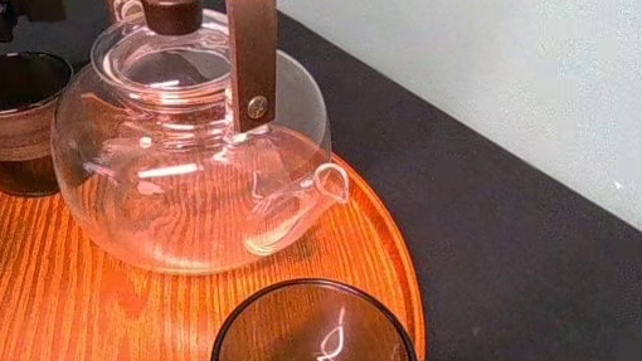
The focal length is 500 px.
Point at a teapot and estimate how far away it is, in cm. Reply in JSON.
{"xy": [195, 169], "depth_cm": 21.4}
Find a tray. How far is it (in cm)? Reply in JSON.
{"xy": [95, 336], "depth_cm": 23.1}
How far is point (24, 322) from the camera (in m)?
0.235
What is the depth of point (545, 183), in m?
0.328
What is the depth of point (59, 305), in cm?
24.3
